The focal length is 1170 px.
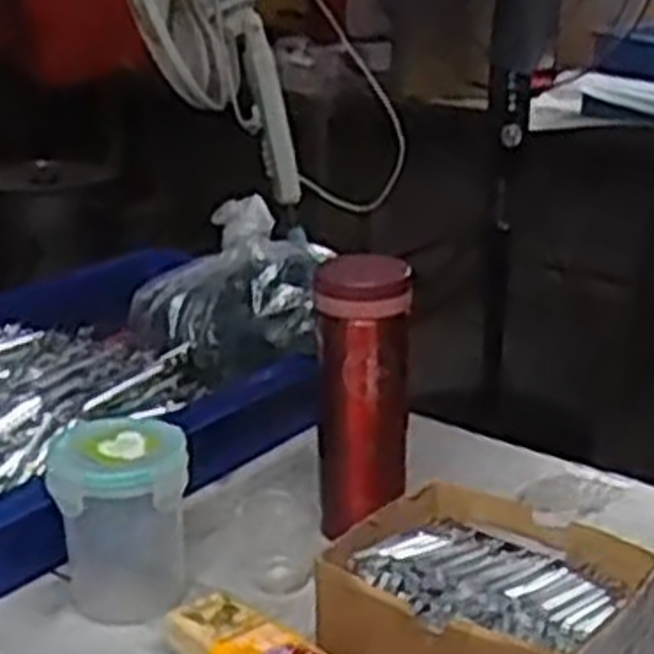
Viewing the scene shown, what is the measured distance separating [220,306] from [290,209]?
1392 mm

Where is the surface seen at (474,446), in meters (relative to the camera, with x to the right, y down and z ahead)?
(0.115, 0.093, 0.899)

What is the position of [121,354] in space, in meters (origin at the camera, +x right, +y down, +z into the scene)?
(-0.145, 0.020, 0.842)

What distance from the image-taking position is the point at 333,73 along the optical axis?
225.6cm

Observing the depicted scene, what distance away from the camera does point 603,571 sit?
63.4cm

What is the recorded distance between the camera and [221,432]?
0.84 metres

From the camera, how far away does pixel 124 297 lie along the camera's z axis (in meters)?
0.96

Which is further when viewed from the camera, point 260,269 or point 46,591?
point 260,269

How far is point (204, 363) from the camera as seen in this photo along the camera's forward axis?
0.89 meters

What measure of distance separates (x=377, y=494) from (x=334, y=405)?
67mm

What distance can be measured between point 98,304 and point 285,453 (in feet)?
0.71

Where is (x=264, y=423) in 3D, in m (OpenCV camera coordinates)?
(-0.045, 0.070, 0.844)

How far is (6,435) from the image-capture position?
738mm

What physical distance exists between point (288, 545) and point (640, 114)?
135.5cm

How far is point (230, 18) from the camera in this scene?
6.410 feet

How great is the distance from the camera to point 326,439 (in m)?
0.81

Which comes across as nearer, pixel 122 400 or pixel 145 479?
pixel 145 479

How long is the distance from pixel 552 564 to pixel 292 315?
301 millimetres

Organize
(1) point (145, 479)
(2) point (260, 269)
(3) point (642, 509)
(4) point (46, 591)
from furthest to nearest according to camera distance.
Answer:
1. (2) point (260, 269)
2. (3) point (642, 509)
3. (4) point (46, 591)
4. (1) point (145, 479)

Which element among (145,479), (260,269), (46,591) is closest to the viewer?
(145,479)

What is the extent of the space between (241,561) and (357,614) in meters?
0.17

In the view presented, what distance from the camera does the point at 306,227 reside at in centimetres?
229.6
